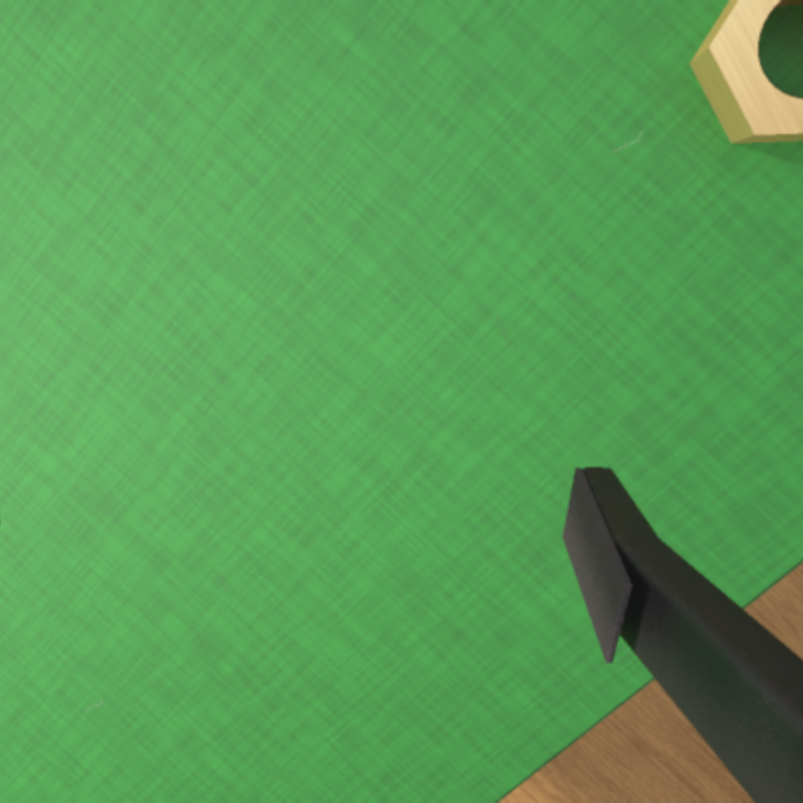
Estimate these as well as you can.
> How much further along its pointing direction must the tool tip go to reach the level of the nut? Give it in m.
0.095 meters
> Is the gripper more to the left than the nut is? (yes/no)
yes
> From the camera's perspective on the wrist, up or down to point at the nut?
up
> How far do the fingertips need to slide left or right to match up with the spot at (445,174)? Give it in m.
0.035 meters right
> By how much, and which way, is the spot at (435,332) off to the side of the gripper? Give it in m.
0.034 meters right
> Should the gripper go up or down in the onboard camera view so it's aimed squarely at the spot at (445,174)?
up
